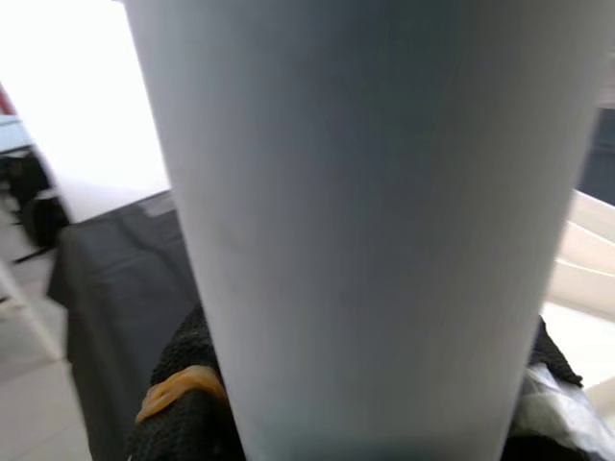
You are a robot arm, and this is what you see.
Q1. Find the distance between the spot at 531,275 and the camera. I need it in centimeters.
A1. 5.2 cm

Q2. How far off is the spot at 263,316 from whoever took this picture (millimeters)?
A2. 52 mm

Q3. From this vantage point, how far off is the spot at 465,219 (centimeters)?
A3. 4.3 cm

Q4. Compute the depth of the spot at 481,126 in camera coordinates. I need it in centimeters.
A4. 4.0 cm

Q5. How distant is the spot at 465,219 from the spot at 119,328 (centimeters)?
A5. 34.6 cm

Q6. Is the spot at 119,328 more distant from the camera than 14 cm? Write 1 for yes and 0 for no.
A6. 1

